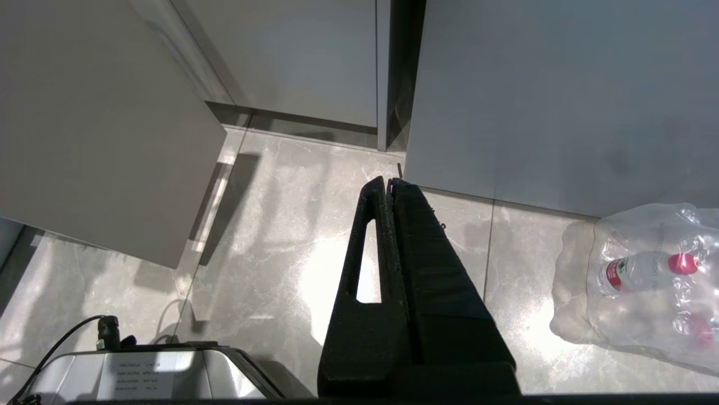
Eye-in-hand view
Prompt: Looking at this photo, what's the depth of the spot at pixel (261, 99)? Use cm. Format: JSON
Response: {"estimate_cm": 64.7}

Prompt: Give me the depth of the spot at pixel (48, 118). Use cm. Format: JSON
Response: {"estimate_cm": 37.1}

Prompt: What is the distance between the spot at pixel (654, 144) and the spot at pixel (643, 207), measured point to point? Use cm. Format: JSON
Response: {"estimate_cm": 15.5}

